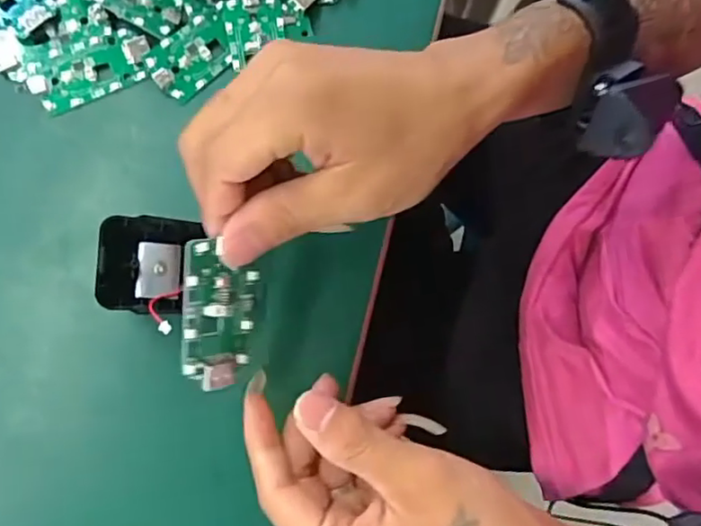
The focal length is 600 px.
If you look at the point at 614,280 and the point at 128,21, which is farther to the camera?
the point at 614,280

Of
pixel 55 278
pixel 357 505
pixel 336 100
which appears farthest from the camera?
pixel 55 278

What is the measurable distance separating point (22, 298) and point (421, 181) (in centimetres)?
21.1

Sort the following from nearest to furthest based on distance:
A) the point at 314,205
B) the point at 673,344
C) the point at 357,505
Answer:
the point at 314,205
the point at 357,505
the point at 673,344

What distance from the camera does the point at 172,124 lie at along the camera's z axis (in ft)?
1.07

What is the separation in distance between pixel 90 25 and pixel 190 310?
188 mm

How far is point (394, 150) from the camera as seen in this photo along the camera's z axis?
8.83 inches

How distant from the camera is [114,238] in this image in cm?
27.5

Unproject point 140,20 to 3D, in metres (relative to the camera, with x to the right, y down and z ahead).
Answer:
(-0.112, -0.130, 0.320)

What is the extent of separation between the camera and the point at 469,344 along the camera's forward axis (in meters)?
0.54

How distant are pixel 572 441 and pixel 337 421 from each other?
28.5 cm

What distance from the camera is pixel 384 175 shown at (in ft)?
0.75

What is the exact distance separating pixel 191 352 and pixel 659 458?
299 mm

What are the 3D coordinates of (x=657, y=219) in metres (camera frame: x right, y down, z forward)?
(0.214, -0.030, 0.428)

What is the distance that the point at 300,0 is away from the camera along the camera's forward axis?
0.34 metres

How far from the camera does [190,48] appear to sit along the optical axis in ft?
1.07

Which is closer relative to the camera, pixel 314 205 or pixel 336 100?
pixel 336 100

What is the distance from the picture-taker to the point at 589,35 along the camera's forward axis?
281 millimetres

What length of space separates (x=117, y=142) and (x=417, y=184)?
6.93 inches

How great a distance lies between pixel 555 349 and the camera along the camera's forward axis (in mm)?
451

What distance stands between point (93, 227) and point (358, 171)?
16.2 cm

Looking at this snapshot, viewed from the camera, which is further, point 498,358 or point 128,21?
point 498,358

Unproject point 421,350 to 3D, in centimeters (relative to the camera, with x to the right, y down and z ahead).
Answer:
(6.3, 7.7, 53.4)
